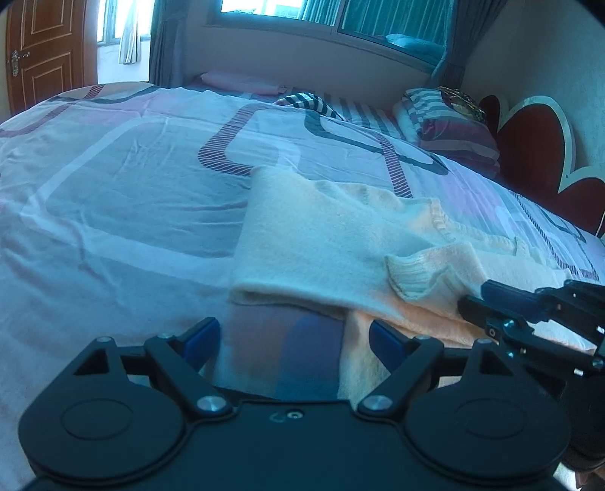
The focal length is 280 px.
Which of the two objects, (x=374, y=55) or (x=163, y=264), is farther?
(x=374, y=55)

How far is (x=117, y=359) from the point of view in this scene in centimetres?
7.3

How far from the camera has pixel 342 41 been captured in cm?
139.1

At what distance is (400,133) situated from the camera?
133.0 centimetres

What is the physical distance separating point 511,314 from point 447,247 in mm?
88

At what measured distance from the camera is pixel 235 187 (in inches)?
9.79

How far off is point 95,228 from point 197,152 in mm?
146

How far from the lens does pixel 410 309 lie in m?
0.170

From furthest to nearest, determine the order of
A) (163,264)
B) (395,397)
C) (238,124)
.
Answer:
(238,124)
(163,264)
(395,397)

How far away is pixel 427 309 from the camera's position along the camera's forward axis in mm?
168

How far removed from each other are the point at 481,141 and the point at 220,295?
146.3 cm

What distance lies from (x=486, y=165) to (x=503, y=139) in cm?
39.6

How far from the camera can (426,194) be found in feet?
1.084

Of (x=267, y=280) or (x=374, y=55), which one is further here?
(x=374, y=55)

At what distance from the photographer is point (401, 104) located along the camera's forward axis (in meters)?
1.472

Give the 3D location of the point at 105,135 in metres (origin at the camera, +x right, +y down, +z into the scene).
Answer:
(-0.239, -0.152, 0.271)

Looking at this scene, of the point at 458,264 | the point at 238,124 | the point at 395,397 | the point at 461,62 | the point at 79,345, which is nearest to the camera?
the point at 395,397

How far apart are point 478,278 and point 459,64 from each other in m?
1.958

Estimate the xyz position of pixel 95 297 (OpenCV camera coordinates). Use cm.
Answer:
(-12.2, 2.5, 13.9)

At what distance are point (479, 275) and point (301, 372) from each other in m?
0.152

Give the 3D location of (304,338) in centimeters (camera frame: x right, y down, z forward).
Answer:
(0.5, 4.6, 15.6)

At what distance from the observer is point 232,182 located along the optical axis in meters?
0.252

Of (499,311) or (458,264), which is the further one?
(458,264)
